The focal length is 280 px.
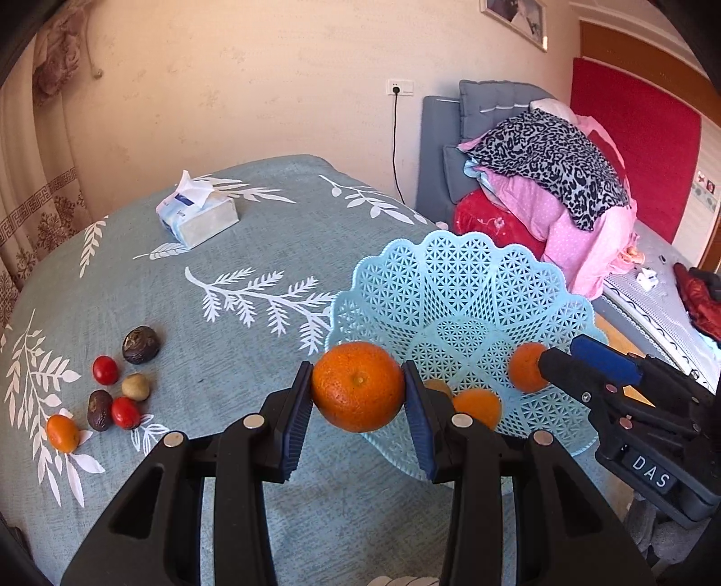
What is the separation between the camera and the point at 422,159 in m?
1.439

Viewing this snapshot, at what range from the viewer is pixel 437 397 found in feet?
0.294

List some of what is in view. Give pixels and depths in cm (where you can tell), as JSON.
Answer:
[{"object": "tissue box", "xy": [198, 216], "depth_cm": 31.4}, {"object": "light blue lattice fruit basket", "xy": [455, 288], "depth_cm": 24.9}, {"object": "pale round fruit", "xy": [135, 386], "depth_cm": 16.5}, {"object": "orange mandarin", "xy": [358, 386], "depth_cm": 9.9}, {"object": "blue leaf-patterned tablecloth", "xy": [253, 252], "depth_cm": 32.0}, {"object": "small mandarin", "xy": [62, 433]}]

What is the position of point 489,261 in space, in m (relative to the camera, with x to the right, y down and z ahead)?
(0.124, -0.034, 0.239)

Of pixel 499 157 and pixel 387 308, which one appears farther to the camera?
pixel 499 157

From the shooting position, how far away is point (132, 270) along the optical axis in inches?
11.53

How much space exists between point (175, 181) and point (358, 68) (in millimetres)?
954

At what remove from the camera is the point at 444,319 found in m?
0.242

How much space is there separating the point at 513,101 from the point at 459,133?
513mm

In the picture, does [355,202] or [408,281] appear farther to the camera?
[355,202]

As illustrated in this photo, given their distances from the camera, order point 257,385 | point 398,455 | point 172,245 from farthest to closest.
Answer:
point 172,245 > point 257,385 > point 398,455

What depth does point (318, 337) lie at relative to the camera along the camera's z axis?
0.234 m

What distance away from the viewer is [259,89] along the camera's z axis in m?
0.830

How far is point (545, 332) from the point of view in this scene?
0.203m

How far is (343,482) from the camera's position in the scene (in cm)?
14.7

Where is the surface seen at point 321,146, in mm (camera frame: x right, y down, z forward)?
(-164, -701, 1142)

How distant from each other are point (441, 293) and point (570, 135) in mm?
1478

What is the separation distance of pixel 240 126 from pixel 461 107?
114.0cm
